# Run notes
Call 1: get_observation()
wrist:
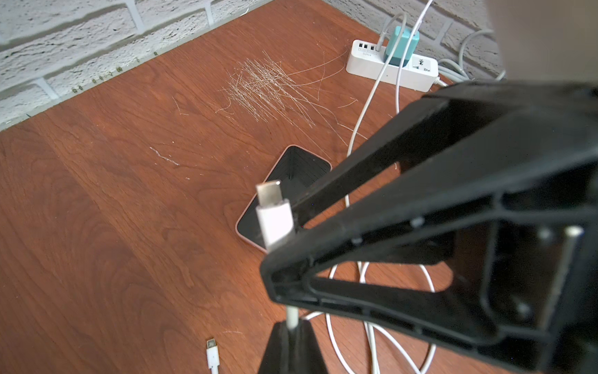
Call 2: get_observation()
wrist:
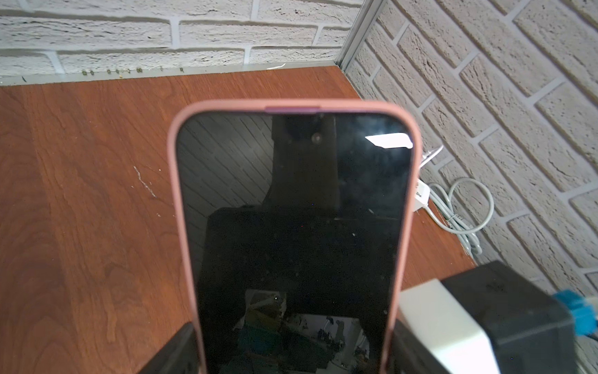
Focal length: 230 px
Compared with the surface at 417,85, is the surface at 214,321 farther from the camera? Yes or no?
no

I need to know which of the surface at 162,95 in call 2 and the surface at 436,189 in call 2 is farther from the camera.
the surface at 436,189 in call 2

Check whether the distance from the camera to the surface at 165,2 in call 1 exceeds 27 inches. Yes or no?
no

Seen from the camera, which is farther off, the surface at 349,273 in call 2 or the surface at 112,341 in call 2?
the surface at 112,341 in call 2

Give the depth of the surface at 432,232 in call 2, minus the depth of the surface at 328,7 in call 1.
-3.2 inches

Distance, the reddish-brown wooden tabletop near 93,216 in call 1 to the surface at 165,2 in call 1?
13.9 inches

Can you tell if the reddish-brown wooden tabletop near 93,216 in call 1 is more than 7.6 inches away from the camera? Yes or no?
yes

